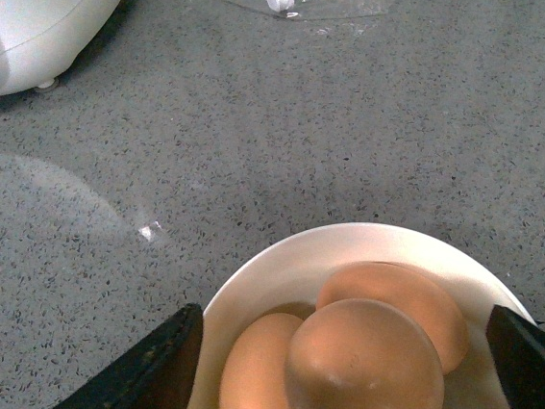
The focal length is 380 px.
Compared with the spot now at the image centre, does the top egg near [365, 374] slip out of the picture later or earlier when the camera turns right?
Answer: later
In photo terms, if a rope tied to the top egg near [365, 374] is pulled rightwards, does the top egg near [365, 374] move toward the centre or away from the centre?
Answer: away from the centre
